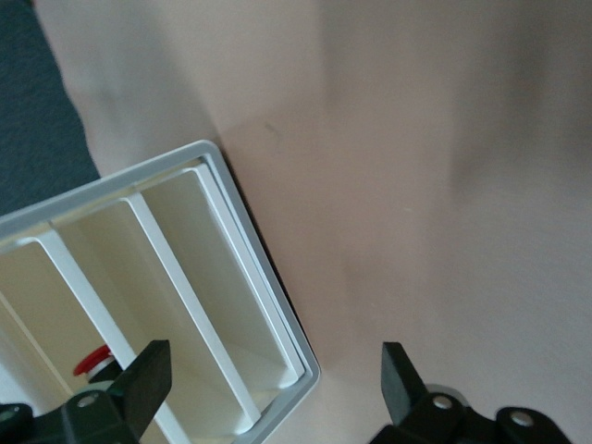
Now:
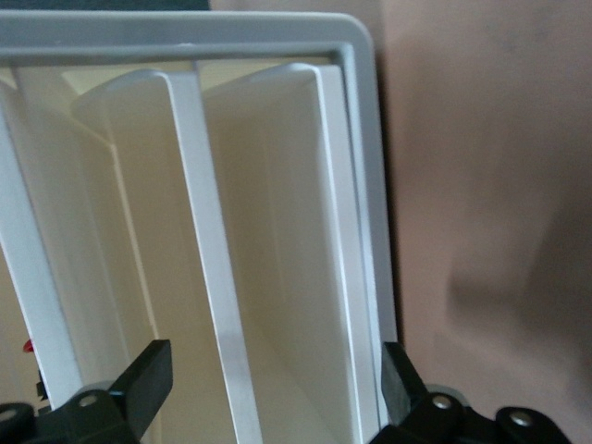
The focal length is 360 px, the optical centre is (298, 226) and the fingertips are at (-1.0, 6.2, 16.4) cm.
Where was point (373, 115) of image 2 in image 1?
[230, 182]
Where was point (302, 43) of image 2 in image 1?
[182, 161]
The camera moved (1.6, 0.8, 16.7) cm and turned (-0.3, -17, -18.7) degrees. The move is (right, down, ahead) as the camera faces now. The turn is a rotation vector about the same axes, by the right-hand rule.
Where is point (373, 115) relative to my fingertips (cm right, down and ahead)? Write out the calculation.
In image 1: (230, 182)
Lens distortion: small
Corrected for the turn = (230, 182) rotated by (0.3, 17, 18.7) degrees = (354, 178)
Disparity in y = 178 - 115 = 63 px
Pixels from centre = 178 - 226 = -48 px
Depth = (focal length * move down - pixels from centre * move ahead) / disparity = (360 * 0.8 - (-48) * 16.7) / 63 = (288 - (-801.6)) / 63 = 1089.6 / 63 = 17.3 cm
Right of the camera = (x - centre x) * depth / focal length = (373 - 298) * 17.3 / 360 = 3.6 cm
Down from the camera = (y - centre y) * depth / focal length = (115 - 226) * 17.3 / 360 = -5.3 cm
Offset = (right, down, depth) - fingertips = (3.6, -5.3, 17.3) - (-1.0, 6.2, 16.4) = (4.6, -11.5, 0.9) cm
Between the fingers? no
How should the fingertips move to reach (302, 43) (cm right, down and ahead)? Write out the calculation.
In image 1: (182, 161)
Lens distortion: small
Corrected for the turn = (182, 161) rotated by (0.3, 17, 18.7) degrees = (317, 146)
Disparity in y = 146 - 43 = 103 px
Pixels from centre = 146 - 226 = -80 px
Depth = (focal length * move down - pixels from centre * move ahead) / disparity = (360 * 0.8 - (-80) * 16.7) / 103 = (288 - (-1336)) / 103 = 1624 / 103 = 15.8 cm
Right of the camera = (x - centre x) * depth / focal length = (302 - 298) * 15.8 / 360 = 0.2 cm
Down from the camera = (y - centre y) * depth / focal length = (43 - 226) * 15.8 / 360 = -8.0 cm
Offset = (right, down, depth) - fingertips = (0.2, -8.0, 15.8) - (-1.0, 6.2, 16.4) = (1.2, -14.2, -0.6) cm
Between the fingers? no
